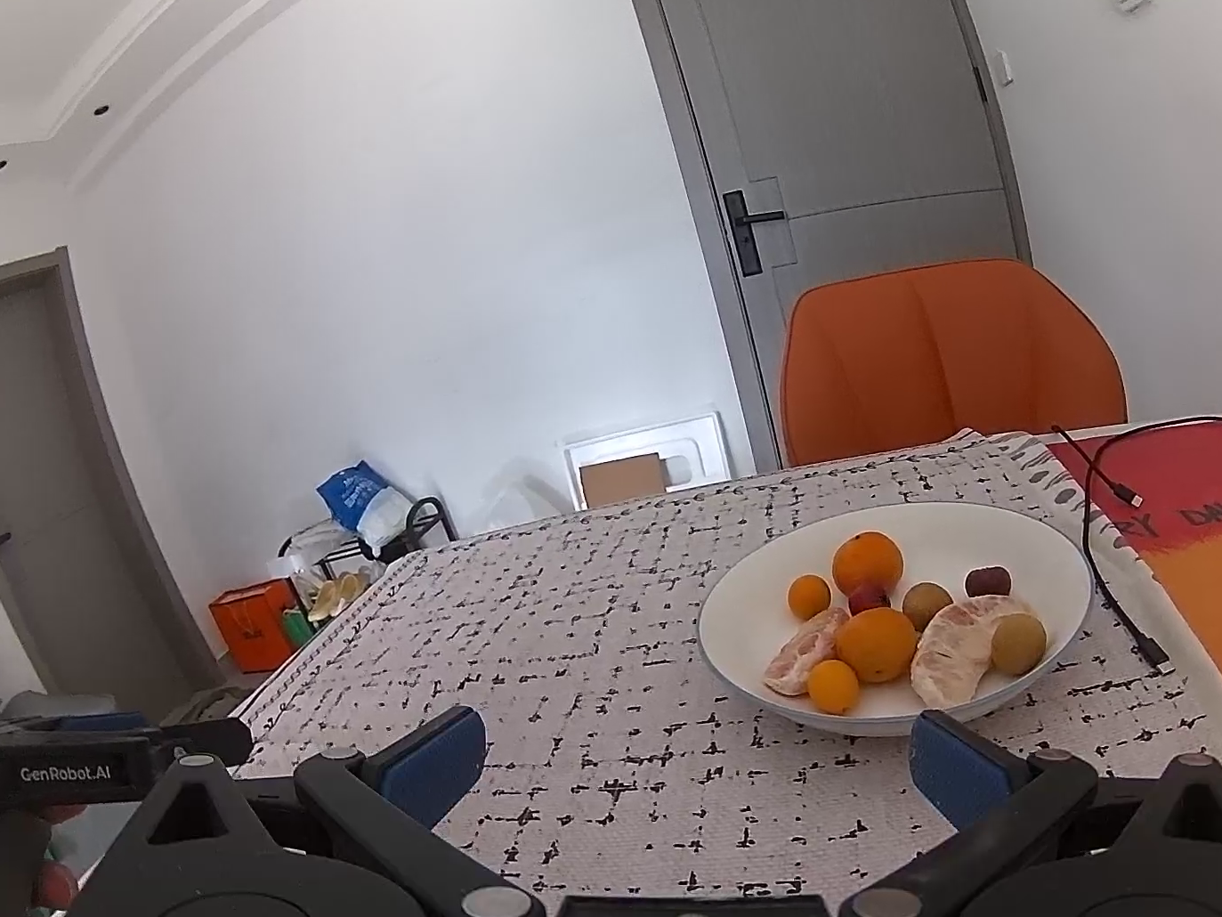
Would someone who claims the small orange fruit at (879, 639) lies right of the image centre be mistaken?
[a] yes [b] no
[b] no
If you guide a person facing the camera toward the small orange fruit at (879, 639) by clock directions, with 12 straight ahead, is it closer to 3 o'clock or 9 o'clock?
[a] 9 o'clock [b] 3 o'clock
[a] 9 o'clock
